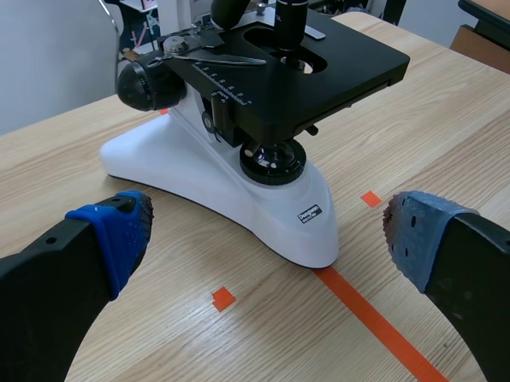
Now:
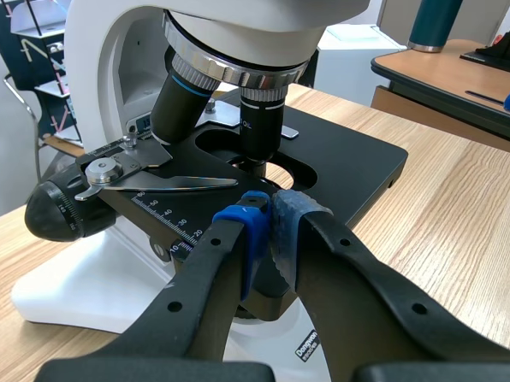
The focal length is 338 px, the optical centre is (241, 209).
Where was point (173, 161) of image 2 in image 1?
[224, 45]
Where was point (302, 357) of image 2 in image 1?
[302, 220]
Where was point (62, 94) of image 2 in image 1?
[143, 9]
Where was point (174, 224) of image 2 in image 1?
[216, 81]
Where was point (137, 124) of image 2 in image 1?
[203, 19]
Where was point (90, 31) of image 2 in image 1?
out of view
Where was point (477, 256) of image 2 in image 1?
[493, 190]
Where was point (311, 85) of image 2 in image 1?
[396, 23]
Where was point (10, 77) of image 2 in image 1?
out of view
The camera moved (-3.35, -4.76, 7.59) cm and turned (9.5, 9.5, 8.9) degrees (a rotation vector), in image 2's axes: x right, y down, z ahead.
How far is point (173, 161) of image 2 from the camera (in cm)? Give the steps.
Same point in image 1: (224, 45)
Lens distortion: small
Corrected for the turn = (224, 45) rotated by (-9.5, -9.5, -8.9) degrees = (149, 115)
Shift in y = 115 - 161 = -46 px
Pixels from centre = 115 - 209 = -94 px
Depth = (focal length * move down - pixels from centre * move ahead) / shift = (338 * (-4.76) - (-94) * 7.59) / (-46) = (-1608.88 - (-713.46)) / (-46) = -895.42 / (-46) = 19.5 cm
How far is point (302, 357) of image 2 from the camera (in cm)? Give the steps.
Same point in image 1: (302, 220)
Lens distortion: small
Corrected for the turn = (302, 220) rotated by (-9.5, -9.5, -8.9) degrees = (251, 271)
Shift in y = 271 - 357 = -86 px
Pixels from centre = 271 - 209 = 62 px
Depth = (focal length * move down - pixels from centre * move ahead) / shift = (338 * (-4.76) - 62 * 7.59) / (-86) = (-1608.88 - 470.58) / (-86) = -2079.46 / (-86) = 24.2 cm
